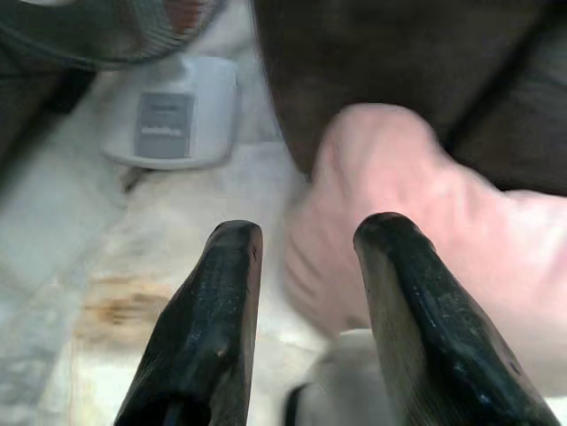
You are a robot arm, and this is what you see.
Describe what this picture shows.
Two dark gripper fingers point into a blurry view of a pale, stained floor, with a fan on a light-colored base at the upper left and soft pink material beside something dark on the right.
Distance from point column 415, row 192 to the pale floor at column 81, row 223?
57.6 cm
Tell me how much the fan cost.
I can't tell what the fan cost from this photo.
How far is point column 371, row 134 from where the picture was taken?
33.7 cm
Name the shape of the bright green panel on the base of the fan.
The panel on the fan's base is gray rather than bright green, and it is roughly rectangular.
